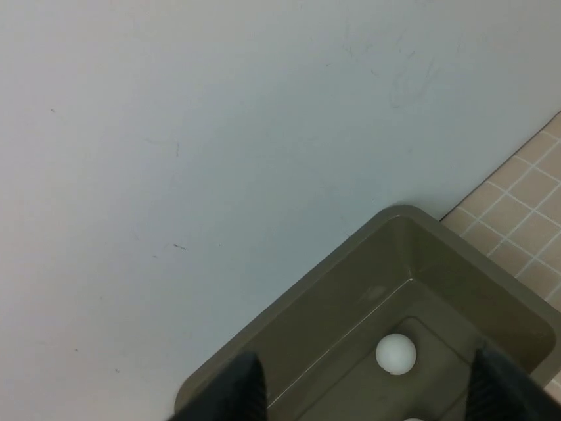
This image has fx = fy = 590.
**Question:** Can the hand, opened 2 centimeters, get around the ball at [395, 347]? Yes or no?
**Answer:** no

